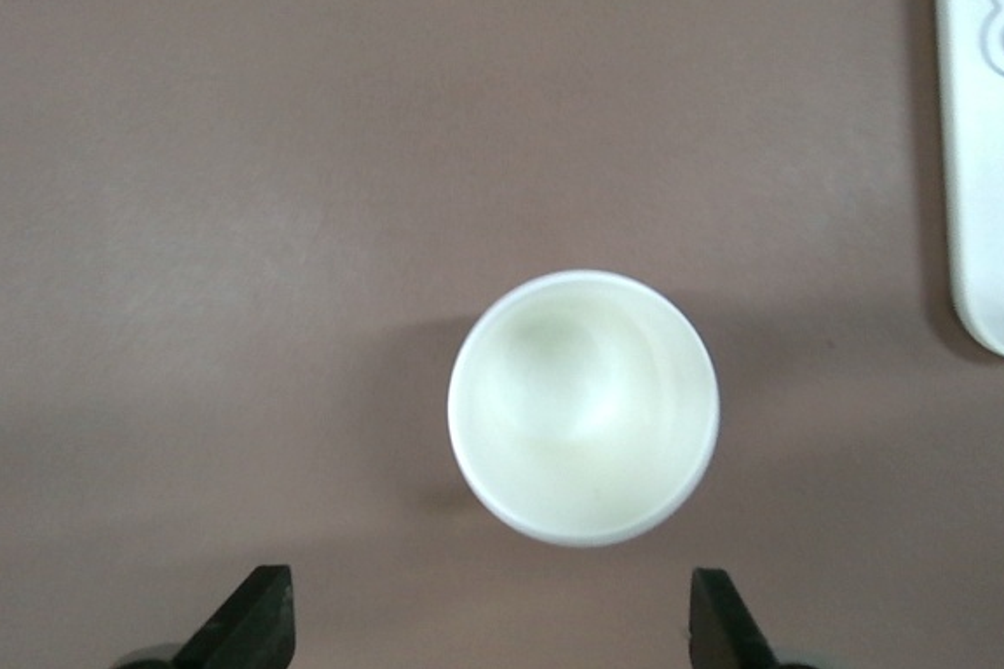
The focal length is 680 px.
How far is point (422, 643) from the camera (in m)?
0.28
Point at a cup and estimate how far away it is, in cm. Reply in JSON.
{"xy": [584, 392], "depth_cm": 27.2}
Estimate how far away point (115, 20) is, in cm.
25.3
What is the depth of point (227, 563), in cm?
26.8
